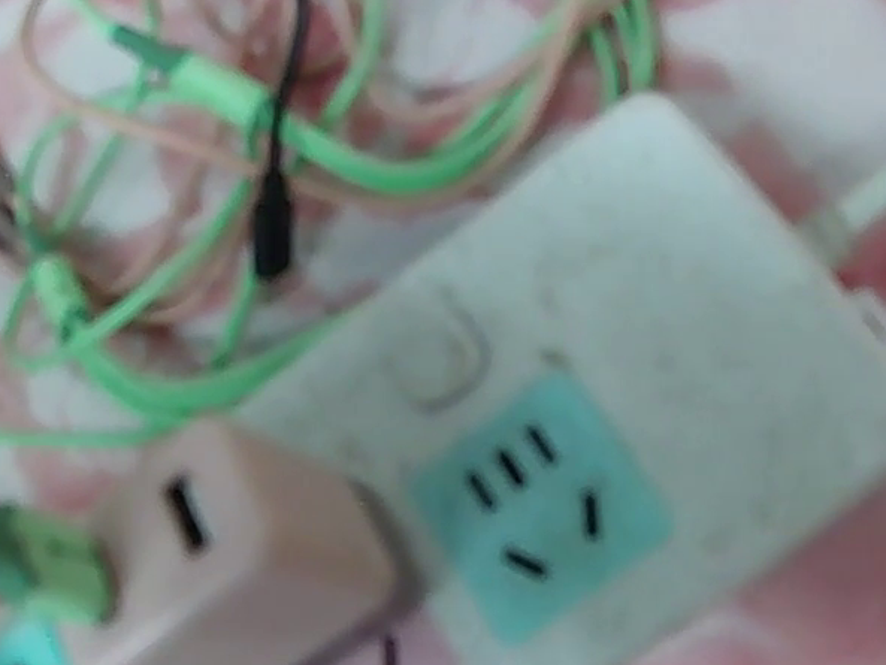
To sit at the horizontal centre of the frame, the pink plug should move right.
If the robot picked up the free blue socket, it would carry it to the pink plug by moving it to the left in the frame.
